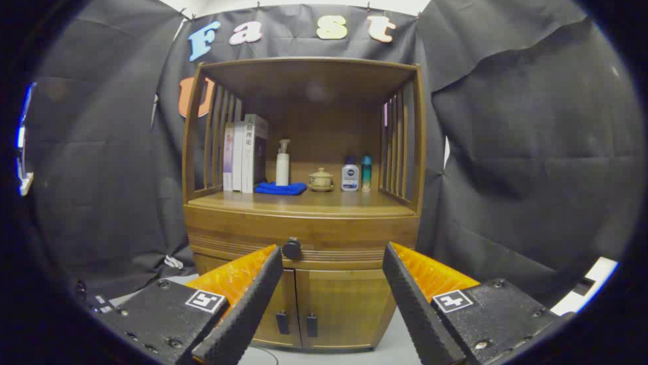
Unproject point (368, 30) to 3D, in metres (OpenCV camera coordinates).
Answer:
(0.269, -1.080, 0.970)

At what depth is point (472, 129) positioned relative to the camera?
726 millimetres

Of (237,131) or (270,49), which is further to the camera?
(270,49)

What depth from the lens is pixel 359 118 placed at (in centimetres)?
74.9

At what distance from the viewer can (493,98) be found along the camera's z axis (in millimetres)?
552

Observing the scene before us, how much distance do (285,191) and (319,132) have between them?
11.39 inches

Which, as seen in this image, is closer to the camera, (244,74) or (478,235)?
(244,74)

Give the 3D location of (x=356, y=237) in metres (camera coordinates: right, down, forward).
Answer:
(0.068, 0.135, 0.431)

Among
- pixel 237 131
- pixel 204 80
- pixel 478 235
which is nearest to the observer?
pixel 204 80

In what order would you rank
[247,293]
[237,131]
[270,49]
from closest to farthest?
[247,293], [237,131], [270,49]

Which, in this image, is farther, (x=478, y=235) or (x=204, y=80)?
(x=478, y=235)

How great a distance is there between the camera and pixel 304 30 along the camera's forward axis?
0.98 meters

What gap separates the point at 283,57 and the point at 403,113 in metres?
0.35

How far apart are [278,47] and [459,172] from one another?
1.29 meters

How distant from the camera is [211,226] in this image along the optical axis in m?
0.42

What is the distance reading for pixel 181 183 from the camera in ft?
3.49

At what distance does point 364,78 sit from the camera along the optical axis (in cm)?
48.9

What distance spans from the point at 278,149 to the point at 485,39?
3.319ft

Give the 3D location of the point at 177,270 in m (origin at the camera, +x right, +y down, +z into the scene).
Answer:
(-0.959, 0.685, 1.009)

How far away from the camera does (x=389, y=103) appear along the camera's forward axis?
2.079 feet

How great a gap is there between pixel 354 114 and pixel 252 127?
380mm

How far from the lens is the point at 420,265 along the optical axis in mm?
112

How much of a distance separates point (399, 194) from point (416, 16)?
1.49m
